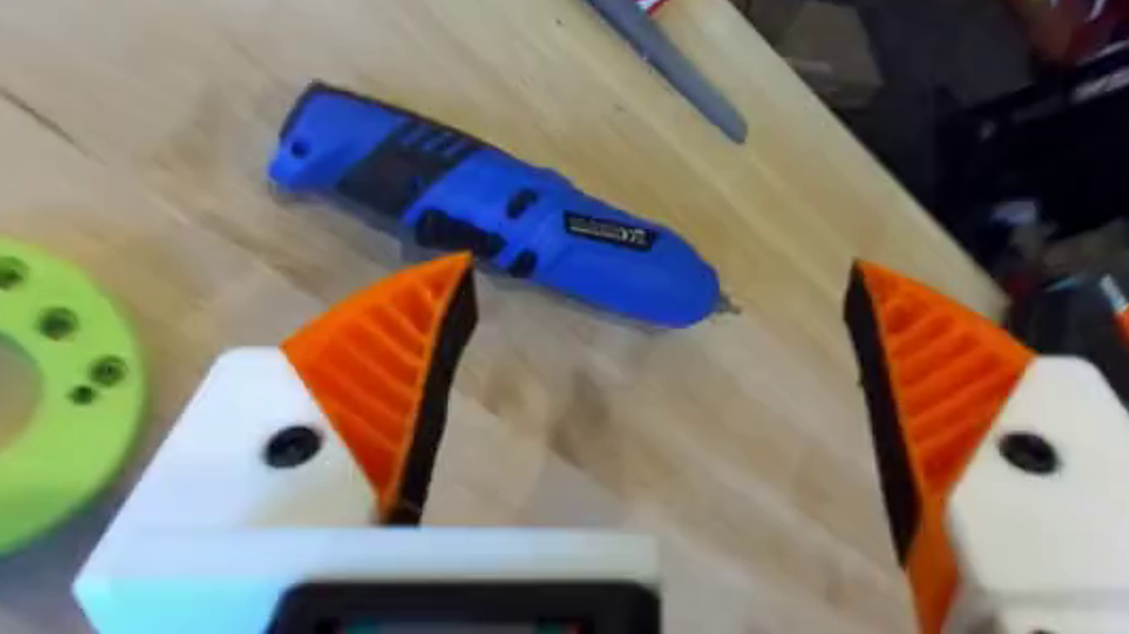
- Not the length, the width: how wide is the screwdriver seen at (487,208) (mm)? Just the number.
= 45
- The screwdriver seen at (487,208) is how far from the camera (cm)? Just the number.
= 30.1
